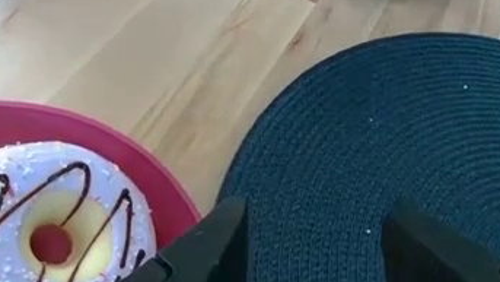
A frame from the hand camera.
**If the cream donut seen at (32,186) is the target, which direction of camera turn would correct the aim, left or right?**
left

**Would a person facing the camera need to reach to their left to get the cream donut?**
no

